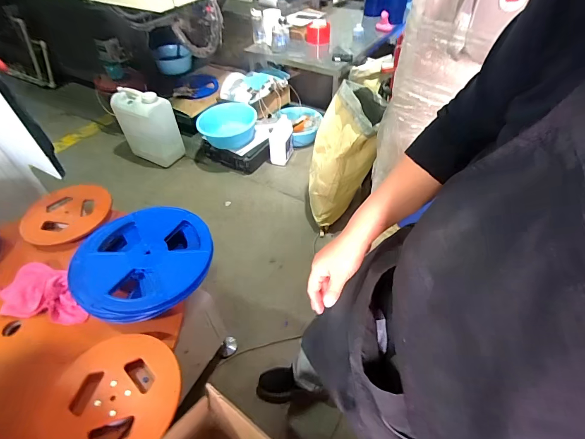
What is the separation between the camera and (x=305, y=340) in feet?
2.602

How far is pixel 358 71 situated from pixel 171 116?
3.720 feet

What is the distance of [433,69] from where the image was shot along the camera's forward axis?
0.926m

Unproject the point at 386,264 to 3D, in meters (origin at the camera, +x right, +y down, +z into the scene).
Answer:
(0.128, 0.061, 0.435)

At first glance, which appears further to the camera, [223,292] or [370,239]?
[223,292]

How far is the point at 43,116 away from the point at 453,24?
2.463m

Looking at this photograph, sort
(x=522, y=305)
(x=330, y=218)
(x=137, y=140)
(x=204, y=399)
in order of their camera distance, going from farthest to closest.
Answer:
1. (x=137, y=140)
2. (x=330, y=218)
3. (x=204, y=399)
4. (x=522, y=305)

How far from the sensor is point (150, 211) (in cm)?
92.0

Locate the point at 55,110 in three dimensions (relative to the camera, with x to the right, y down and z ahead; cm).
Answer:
(-165.3, -75.7, 221.4)

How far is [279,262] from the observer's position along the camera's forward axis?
1.537 metres

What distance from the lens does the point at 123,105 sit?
1.709 m

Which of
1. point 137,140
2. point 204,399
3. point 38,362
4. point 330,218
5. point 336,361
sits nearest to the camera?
point 336,361

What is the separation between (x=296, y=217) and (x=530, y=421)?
156.4 centimetres

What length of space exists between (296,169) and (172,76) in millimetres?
1274

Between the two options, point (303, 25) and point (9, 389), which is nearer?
point (9, 389)

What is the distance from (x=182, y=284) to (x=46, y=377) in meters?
0.390

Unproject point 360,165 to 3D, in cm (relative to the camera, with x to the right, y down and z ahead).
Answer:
(30.0, -23.8, 141.0)

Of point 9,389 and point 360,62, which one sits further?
point 360,62

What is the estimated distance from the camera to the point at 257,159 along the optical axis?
1.908 meters

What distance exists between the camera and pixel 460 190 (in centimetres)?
24.9

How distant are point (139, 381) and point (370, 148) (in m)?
1.159

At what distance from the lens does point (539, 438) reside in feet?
0.547

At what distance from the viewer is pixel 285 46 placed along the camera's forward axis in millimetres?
2080
